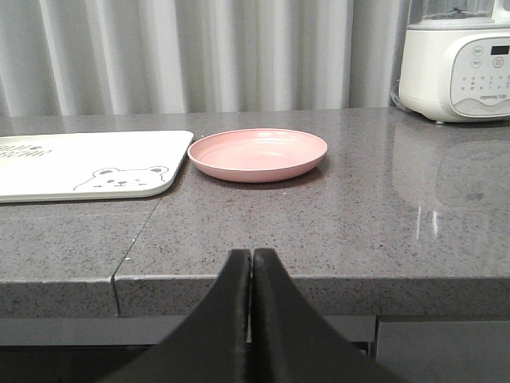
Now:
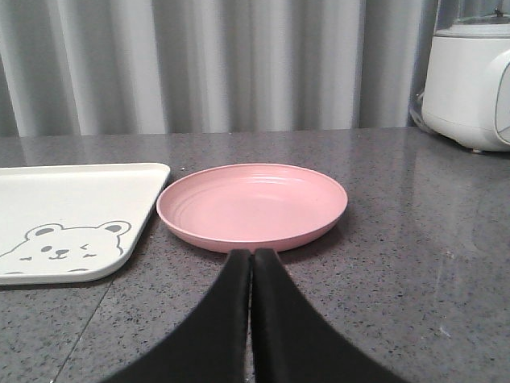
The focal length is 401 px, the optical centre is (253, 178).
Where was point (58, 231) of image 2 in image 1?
[116, 172]
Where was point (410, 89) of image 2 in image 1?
[391, 76]
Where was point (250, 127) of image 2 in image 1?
[256, 108]
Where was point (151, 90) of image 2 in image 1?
[173, 77]
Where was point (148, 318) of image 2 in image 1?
[189, 213]
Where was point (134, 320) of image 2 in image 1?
[180, 215]
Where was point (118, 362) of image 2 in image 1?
[173, 232]
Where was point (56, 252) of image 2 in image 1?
[118, 183]
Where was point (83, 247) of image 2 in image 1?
[136, 180]
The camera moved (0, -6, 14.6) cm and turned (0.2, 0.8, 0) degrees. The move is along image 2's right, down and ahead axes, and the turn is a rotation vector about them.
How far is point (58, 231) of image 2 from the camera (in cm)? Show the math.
Same point in image 1: (116, 172)
Lens distortion: small
Without the rotation = (116, 172) rotated by (-0.2, -0.8, 0) degrees = (110, 173)
Parallax in y = 173 - 231 = -58 px
Pixels from centre = 173 - 178 = -5 px
Depth = (focal length * move down - pixels from centre * move ahead) / parallax = (401 * (-6) - (-5) * 14.6) / (-58) = (-2406 - (-73)) / (-58) = -2333 / (-58) = 40.2 cm
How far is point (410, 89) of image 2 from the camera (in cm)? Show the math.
Same point in image 1: (391, 76)
Lens distortion: small
Without the rotation = (391, 76) rotated by (-0.2, -0.8, 0) degrees = (385, 78)
Parallax in x = 385 - 410 = -25 px
Pixels from centre = 385 - 253 = 132 px
Depth = (focal length * move right - pixels from centre * move ahead) / parallax = (401 * 0 - 132 * 14.6) / (-25) = (0 - 1927.2) / (-25) = -1927.2 / (-25) = 77.1 cm
